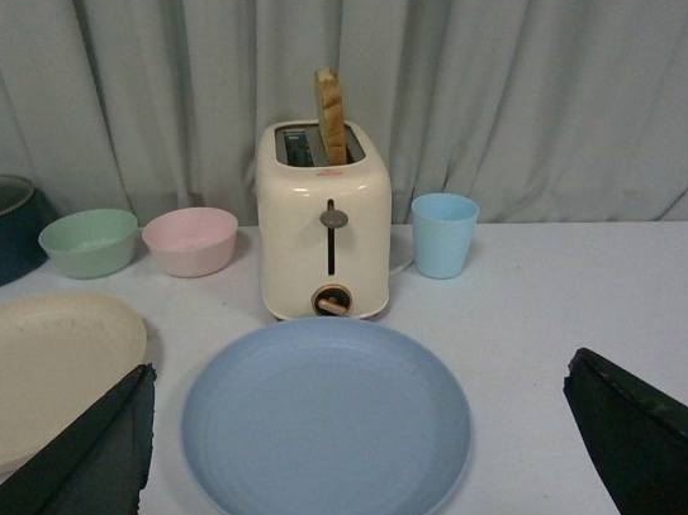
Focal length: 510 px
width of the cream toaster in scene (meters): 0.127
